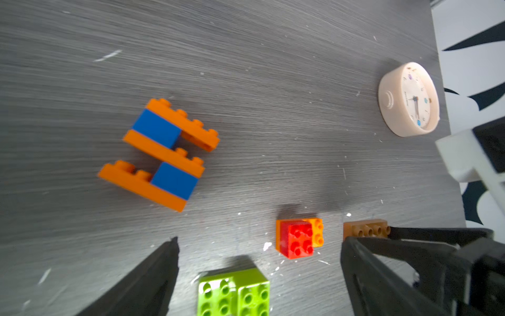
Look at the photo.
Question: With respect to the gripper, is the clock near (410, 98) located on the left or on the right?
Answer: For the clock near (410, 98), it's right.

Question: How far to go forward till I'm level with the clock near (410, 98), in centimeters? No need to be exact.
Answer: Around 27 centimeters to go.

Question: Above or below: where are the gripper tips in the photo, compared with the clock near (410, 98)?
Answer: In the photo, the gripper tips are below the clock near (410, 98).

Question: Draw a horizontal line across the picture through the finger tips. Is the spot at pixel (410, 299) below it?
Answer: Yes.

